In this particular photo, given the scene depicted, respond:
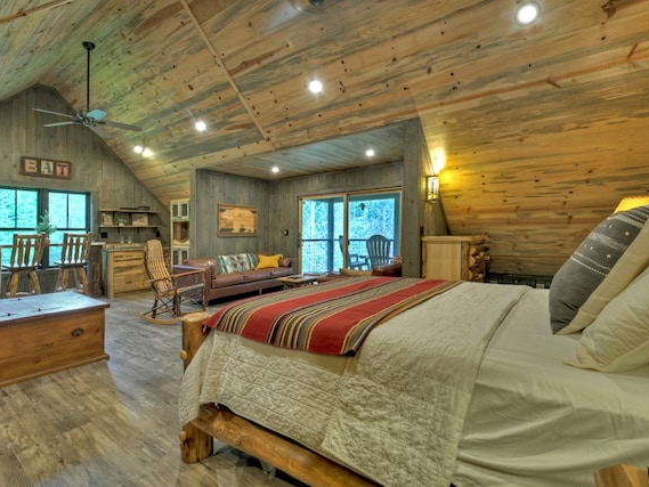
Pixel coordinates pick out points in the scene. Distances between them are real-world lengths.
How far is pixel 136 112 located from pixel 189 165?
1.15 meters

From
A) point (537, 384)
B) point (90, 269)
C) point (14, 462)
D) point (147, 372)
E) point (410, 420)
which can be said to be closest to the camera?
point (537, 384)

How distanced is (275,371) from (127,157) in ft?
23.3

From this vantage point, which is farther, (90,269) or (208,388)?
(90,269)

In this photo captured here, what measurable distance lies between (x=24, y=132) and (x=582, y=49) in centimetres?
809

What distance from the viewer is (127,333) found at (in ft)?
13.2

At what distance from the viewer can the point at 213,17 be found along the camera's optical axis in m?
3.58

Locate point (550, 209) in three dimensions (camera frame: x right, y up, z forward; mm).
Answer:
(2676, 405, 3880)

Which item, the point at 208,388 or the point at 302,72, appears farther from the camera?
the point at 302,72

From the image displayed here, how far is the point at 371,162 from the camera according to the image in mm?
5788

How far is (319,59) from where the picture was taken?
3501 millimetres

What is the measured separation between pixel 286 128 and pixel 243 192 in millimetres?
2811

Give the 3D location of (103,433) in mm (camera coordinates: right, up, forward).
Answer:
(-1314, -1134, 2039)

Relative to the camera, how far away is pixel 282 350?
147cm

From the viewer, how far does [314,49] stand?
3421 millimetres

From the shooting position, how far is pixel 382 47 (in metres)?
3.14

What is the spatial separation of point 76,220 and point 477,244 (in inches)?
288

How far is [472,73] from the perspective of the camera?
9.90ft

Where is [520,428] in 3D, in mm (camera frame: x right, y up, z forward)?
(587, -552, 982)

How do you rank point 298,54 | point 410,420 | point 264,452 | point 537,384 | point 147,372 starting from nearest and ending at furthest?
point 537,384 < point 410,420 < point 264,452 < point 147,372 < point 298,54

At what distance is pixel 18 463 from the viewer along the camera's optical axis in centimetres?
179

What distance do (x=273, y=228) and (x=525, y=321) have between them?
21.2ft
